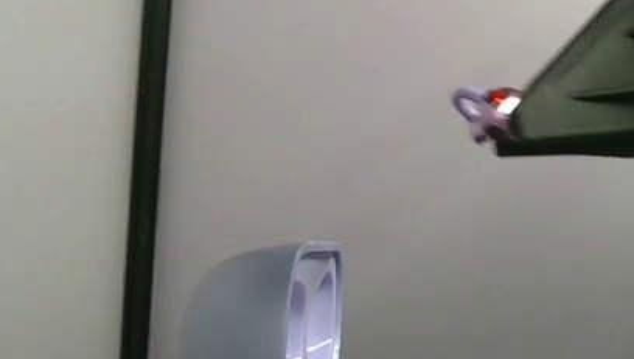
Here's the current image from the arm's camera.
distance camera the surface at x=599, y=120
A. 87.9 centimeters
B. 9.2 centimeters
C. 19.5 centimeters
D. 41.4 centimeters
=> C
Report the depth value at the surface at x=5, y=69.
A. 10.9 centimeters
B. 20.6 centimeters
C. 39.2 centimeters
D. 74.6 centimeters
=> D
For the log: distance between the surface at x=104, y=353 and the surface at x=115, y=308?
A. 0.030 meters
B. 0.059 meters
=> B
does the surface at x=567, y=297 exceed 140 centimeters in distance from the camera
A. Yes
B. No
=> B
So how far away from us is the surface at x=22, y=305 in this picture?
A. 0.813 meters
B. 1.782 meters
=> A
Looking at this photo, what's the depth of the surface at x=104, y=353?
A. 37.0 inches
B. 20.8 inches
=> A
